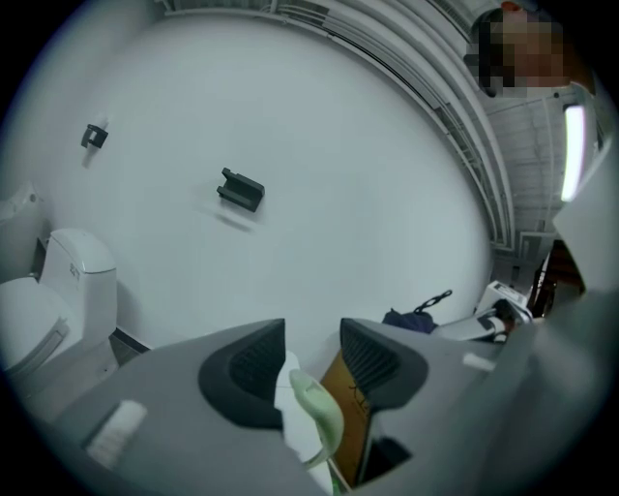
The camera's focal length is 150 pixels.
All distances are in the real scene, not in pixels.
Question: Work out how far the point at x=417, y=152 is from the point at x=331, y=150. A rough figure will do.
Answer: Best guess: 79 cm.

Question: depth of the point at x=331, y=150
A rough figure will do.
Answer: Estimated at 66 cm.

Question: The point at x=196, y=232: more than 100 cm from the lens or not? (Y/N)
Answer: N

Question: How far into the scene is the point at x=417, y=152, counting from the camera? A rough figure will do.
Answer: Maybe 87 cm.

